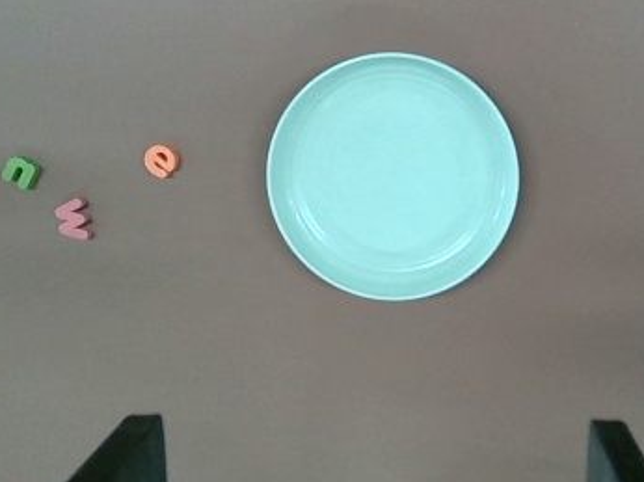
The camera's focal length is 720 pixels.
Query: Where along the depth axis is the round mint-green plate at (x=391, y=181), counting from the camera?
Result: Roughly 58.8 cm from the viewpoint.
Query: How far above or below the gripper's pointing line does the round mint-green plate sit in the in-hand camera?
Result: Go 0.5 cm up.
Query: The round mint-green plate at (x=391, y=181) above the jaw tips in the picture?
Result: Yes.
